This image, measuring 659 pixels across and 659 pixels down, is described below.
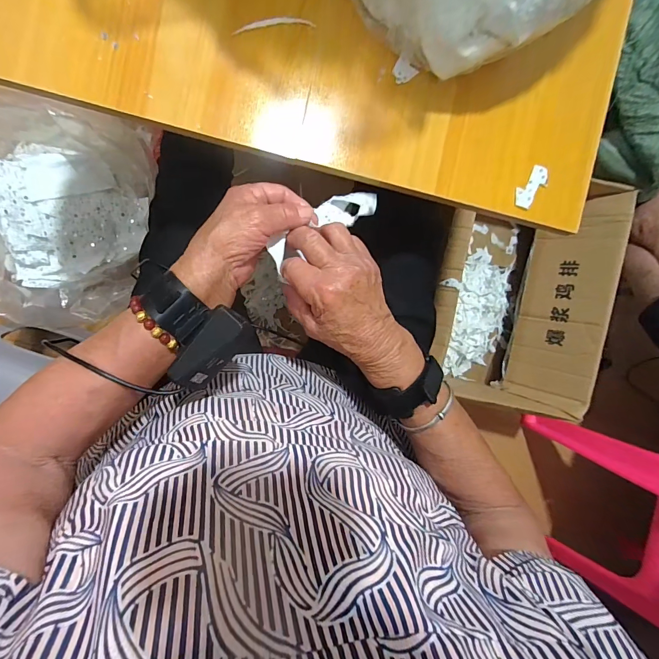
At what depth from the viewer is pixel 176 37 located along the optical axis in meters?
0.292

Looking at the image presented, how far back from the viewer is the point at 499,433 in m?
0.986

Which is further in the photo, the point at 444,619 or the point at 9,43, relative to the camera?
the point at 9,43

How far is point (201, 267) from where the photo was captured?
0.885ft

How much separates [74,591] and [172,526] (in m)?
0.047

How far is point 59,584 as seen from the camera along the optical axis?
0.510ft

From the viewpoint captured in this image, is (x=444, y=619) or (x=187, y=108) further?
(x=187, y=108)

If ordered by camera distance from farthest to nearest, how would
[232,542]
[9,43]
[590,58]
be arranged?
[590,58] > [9,43] > [232,542]

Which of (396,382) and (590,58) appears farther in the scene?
(590,58)

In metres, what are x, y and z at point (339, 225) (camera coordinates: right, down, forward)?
(0.007, -0.092, 0.312)

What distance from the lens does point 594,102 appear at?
14.66 inches

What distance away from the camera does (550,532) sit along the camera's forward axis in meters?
0.960

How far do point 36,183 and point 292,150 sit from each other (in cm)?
47.7

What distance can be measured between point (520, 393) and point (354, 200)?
2.120ft

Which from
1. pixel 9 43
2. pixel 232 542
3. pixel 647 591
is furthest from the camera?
pixel 647 591

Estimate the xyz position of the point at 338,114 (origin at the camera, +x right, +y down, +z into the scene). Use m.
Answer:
(0.006, -0.201, 0.328)

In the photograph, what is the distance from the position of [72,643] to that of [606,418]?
49.83 inches

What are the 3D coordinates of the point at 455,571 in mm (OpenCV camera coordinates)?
(73, 144, 223)

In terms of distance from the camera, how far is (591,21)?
36.4 centimetres

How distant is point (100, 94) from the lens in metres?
0.280

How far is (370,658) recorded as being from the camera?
0.152 m

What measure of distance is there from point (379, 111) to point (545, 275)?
2.076ft

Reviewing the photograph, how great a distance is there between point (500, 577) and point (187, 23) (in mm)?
473
